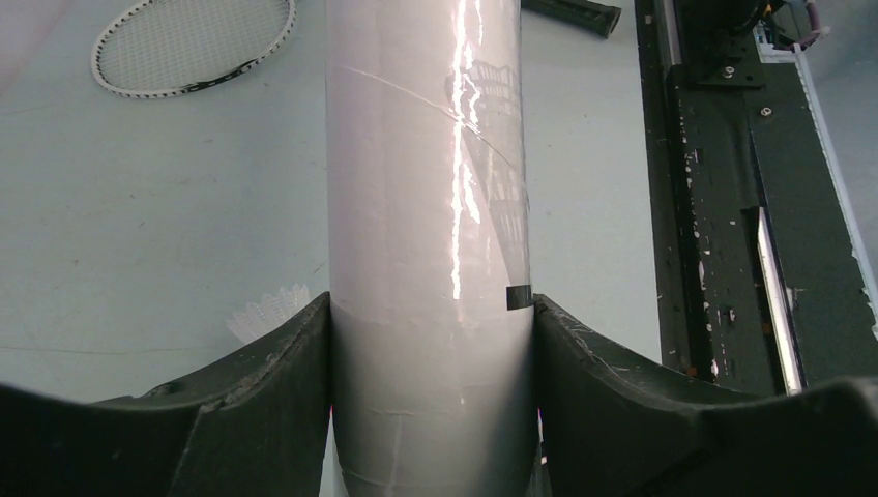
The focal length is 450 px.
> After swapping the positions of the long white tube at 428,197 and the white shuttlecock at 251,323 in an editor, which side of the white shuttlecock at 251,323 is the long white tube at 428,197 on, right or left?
left
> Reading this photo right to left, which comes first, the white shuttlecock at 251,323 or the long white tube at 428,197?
the long white tube
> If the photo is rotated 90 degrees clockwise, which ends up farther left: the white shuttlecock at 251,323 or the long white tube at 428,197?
the white shuttlecock
